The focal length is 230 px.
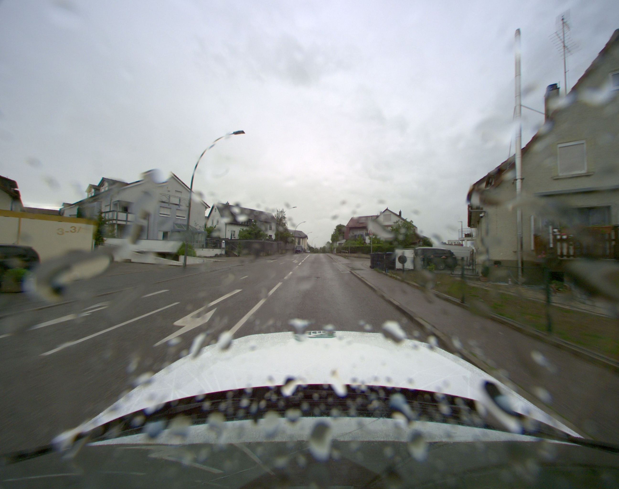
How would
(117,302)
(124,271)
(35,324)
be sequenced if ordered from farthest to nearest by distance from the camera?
1. (124,271)
2. (117,302)
3. (35,324)

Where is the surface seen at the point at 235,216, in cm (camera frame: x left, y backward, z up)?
(1746, -5181, 583)

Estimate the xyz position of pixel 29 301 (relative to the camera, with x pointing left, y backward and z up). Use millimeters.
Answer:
(8045, -6540, -1626)

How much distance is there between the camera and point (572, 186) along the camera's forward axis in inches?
372

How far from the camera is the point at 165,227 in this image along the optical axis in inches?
1104

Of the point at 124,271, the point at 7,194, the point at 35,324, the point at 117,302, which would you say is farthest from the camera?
the point at 7,194

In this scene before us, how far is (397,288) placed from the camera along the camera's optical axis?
7729 mm

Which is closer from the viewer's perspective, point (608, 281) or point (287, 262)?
point (608, 281)

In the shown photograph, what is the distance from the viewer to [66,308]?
6215 mm

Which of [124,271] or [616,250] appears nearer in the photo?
[616,250]

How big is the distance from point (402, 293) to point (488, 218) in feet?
24.1

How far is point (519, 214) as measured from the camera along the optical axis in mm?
9886

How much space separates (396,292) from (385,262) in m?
4.93

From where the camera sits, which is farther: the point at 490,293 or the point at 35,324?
the point at 490,293

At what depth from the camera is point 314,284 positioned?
9.10 m

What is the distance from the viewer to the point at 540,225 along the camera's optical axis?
9973 mm

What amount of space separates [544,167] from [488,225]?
3046 millimetres

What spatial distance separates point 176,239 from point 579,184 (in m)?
33.0

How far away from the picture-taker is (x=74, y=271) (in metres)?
12.4

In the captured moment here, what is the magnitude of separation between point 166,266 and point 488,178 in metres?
21.8

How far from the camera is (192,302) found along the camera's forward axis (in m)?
6.46

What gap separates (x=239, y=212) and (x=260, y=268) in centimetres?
4094

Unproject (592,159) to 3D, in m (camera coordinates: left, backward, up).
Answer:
(-11.03, -9.17, 3.25)
